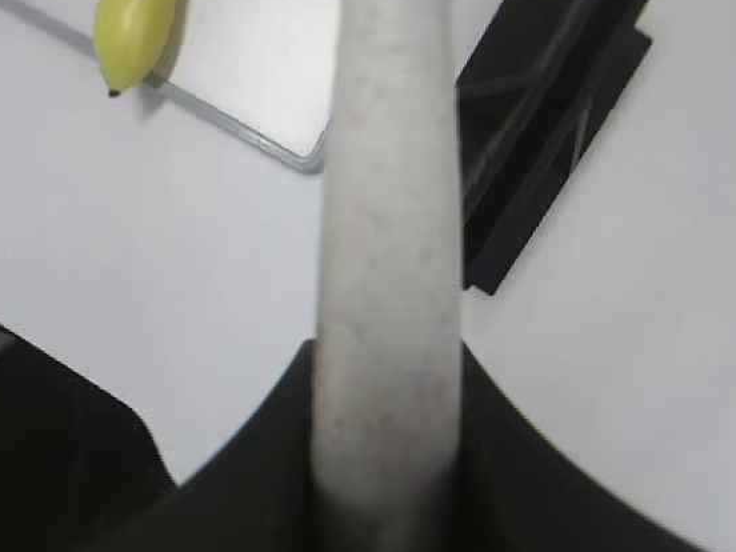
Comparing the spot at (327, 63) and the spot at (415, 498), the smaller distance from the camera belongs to the spot at (415, 498).
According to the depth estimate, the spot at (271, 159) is 355 millimeters from the camera.
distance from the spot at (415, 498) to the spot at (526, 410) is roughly 288 millimeters
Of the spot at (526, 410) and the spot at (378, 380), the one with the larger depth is the spot at (526, 410).
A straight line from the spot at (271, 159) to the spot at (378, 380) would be 283 millimeters long.
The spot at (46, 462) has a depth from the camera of 392 millimeters.
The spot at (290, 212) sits 358 millimeters from the camera.
